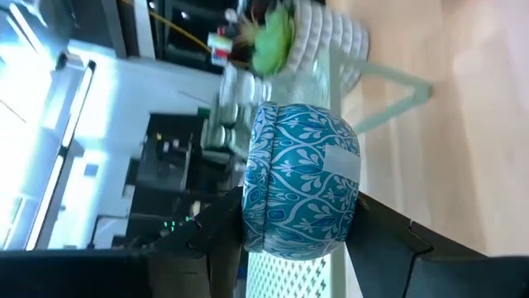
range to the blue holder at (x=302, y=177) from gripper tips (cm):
3
